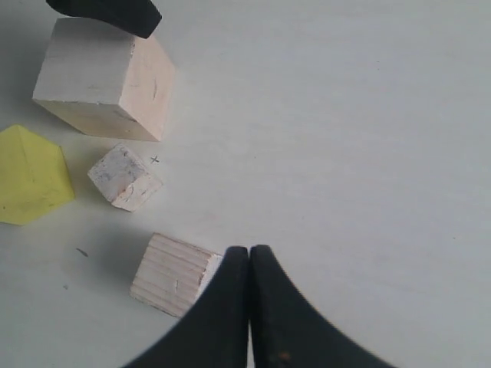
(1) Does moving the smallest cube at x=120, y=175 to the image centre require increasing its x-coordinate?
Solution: yes
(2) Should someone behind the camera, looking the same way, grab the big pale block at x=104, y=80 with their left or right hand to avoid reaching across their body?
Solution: left
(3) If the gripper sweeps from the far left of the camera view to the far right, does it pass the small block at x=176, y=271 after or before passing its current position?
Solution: before
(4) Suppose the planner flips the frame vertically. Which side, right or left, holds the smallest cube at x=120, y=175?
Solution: left
